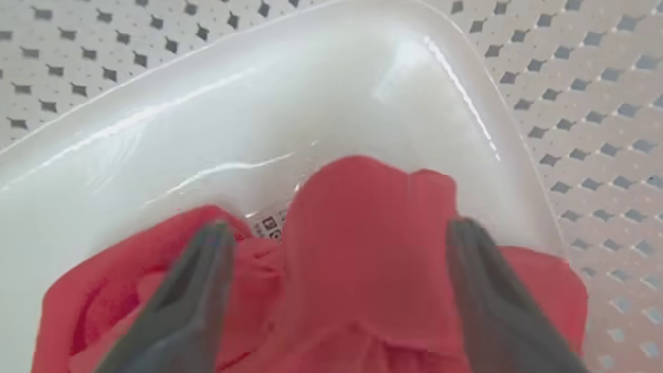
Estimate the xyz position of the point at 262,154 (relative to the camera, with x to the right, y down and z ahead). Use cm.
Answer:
(-3.0, -1.3, 23.9)

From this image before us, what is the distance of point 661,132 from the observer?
17.4 cm

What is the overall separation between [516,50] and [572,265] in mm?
99

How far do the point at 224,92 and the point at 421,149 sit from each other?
8.9 cm

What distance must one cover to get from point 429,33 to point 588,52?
0.070 meters

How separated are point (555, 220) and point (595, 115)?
0.197ft

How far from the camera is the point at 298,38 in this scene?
8.97 inches

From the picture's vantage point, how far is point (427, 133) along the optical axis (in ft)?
0.803

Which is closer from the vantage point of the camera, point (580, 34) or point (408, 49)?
point (580, 34)

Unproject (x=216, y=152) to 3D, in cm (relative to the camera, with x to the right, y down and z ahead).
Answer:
(-4.9, -1.4, 23.8)

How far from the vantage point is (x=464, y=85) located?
242mm

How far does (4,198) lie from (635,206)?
24.9 centimetres

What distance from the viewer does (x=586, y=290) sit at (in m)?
0.235

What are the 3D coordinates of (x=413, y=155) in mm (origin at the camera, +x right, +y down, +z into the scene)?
(36, -13, 243)

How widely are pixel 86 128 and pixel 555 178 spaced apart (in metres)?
0.196

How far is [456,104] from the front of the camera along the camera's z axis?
24.4 cm

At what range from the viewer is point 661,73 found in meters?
0.165

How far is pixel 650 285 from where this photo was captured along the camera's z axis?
19.9cm

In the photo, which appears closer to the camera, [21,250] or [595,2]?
[595,2]

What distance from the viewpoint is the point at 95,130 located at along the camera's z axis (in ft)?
0.749
